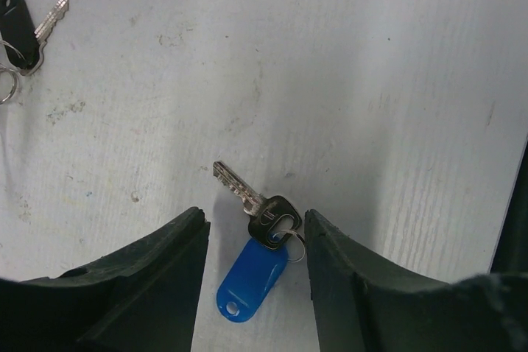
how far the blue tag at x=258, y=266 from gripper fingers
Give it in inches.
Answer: 1.0 inches
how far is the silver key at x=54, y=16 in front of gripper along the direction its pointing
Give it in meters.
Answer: 0.108 meters
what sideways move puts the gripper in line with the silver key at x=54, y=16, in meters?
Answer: Left: 0.119 meters
